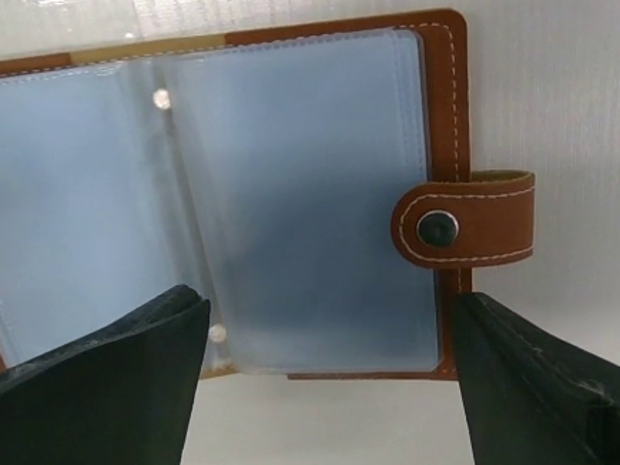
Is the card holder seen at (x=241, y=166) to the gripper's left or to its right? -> left
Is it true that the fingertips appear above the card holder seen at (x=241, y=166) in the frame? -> no
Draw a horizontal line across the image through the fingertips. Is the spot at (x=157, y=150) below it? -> no
